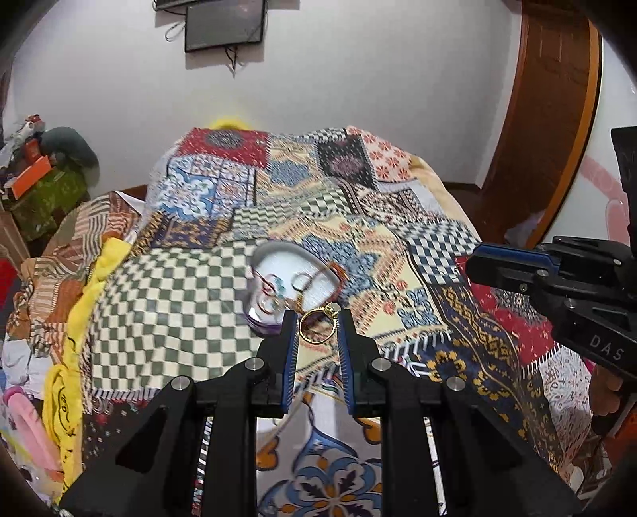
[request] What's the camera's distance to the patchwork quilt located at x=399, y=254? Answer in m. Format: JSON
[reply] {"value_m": 0.290}
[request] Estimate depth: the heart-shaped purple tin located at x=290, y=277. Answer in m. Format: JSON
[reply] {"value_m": 0.258}
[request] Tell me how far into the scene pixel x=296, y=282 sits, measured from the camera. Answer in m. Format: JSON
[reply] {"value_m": 0.253}
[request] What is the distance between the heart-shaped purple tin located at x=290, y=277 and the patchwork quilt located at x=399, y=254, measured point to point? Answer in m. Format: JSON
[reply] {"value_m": 0.134}
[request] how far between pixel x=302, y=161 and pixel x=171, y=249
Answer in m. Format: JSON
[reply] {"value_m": 0.464}
